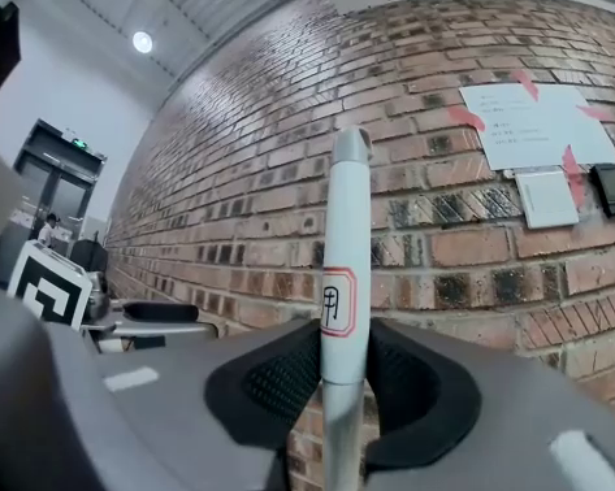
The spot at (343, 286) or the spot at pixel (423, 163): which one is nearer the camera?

spot at (343, 286)

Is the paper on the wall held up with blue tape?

No, the tape holding up the paper is red or pinkish, not blue.

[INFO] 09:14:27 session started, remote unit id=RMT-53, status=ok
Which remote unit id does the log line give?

The log line gives the remote unit id as RMT-53.

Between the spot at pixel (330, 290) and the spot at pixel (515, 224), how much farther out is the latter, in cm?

8

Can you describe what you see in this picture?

Your gripper is holding a slim, pen-like object in front of a brick wall with a sheet of paper taped to it, with a black-and-white square marker and a doorway off to the left.

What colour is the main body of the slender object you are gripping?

Its main body is white.

